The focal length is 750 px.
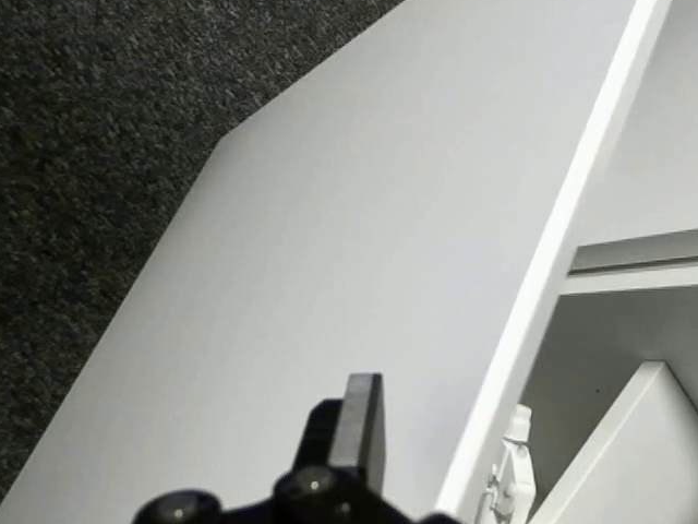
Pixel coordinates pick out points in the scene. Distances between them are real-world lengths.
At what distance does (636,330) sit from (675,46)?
0.420 m

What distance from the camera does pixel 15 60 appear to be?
73.3 centimetres

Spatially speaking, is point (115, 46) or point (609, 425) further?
point (115, 46)

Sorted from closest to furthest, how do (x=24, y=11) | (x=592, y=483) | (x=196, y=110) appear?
1. (x=592, y=483)
2. (x=24, y=11)
3. (x=196, y=110)

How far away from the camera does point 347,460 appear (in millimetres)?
124

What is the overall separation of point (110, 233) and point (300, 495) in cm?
68.1

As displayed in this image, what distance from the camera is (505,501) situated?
1.399ft

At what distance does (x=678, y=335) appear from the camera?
1.440 ft

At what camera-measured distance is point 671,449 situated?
1.531 feet

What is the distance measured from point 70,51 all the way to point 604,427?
600 millimetres

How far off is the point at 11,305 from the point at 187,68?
0.290 metres

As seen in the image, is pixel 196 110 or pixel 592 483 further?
pixel 196 110

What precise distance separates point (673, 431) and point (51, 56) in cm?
63.9

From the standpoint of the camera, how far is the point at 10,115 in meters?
0.726

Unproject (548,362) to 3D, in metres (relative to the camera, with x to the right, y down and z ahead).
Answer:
(0.156, 0.079, 0.568)

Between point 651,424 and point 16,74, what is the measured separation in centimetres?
62.8

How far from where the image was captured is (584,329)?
1.663ft

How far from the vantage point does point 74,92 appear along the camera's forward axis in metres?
0.754

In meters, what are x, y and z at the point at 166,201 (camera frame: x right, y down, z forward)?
(-0.180, -0.059, 0.781)

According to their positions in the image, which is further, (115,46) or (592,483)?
(115,46)

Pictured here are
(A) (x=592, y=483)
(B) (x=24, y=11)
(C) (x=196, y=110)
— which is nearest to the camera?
(A) (x=592, y=483)

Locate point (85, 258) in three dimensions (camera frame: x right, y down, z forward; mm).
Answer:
(-245, -2, 741)

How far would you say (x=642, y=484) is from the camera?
0.452 meters
